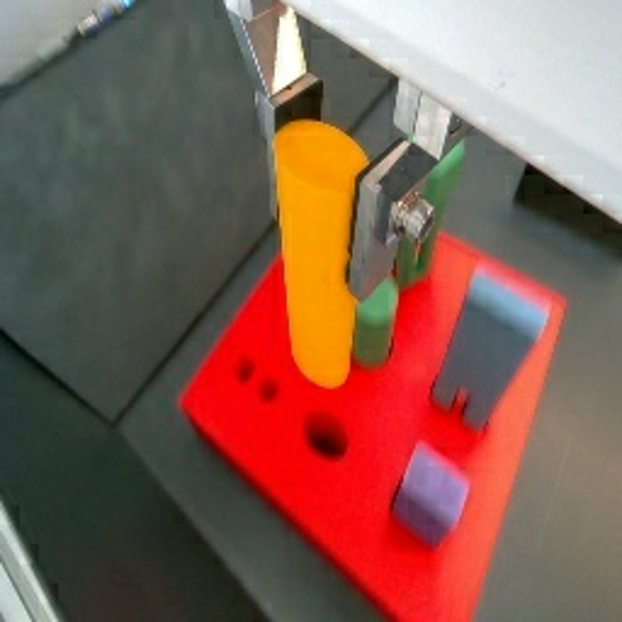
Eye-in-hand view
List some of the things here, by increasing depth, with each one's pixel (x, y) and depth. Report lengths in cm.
1. blue-gray block: [496, 329], 20.7 cm
2. purple block: [431, 496], 20.9 cm
3. green plastic block: [377, 309], 26.2 cm
4. red board: [331, 460], 27.3 cm
5. green plastic block: [411, 266], 31.3 cm

